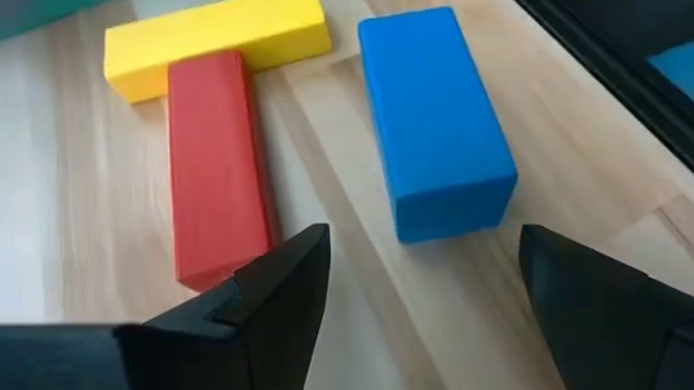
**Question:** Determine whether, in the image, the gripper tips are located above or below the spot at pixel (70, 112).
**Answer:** The gripper tips appear below the spot at pixel (70, 112) in the image.

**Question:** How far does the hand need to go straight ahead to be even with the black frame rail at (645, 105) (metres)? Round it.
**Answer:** Close to 0.04 m.

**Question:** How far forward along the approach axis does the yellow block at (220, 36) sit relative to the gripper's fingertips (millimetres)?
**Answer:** Looks like 52 mm.

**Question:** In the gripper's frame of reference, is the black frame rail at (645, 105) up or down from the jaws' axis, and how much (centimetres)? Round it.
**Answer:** It's 3 cm up.

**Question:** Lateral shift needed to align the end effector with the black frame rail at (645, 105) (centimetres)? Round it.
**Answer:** 8 cm right, more or less.

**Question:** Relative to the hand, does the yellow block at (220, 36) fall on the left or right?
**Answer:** Easy: left.

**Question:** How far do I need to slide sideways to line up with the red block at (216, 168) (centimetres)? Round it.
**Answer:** Close to 6 cm left.

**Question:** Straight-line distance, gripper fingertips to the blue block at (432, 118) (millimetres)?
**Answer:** Roughly 33 mm.

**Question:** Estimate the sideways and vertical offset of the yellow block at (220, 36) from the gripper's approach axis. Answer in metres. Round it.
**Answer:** Go 0.07 m left and 0.05 m up.

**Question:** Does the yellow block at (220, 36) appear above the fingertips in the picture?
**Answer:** Yes.

